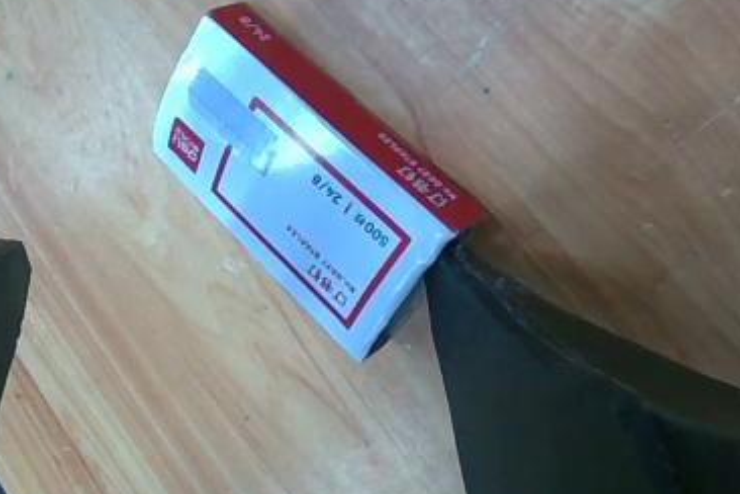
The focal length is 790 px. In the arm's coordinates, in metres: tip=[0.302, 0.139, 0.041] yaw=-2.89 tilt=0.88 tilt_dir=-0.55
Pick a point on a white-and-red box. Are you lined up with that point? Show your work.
White-and-red box: pixel (334, 203)
Going straight down, the gripper lands at: (280, 237)
Gap right in the image ≈ 0.013 m
Gap up in the image ≈ 0.010 m
Image right, in the arm's axes = (cos(yaw), sin(yaw)) = (cos(-2.89), sin(-2.89)) = (-0.969, -0.249)
Image up, in the arm's axes = (-sin(yaw), cos(yaw)) = (0.249, -0.969)
Move = gap right × image right + gap up × image up = 0.013 × (-0.969, -0.249) + 0.010 × (0.249, -0.969) = (-0.010, -0.013) m
Goal = tip + move = (0.302, 0.139) + (-0.010, -0.013) = (0.292, 0.126) m
Length of the move = √((-0.010)² + (-0.013)²) = 0.016 m
Lined up (within 0.02 m)? 0.016 < 0.02, so yes
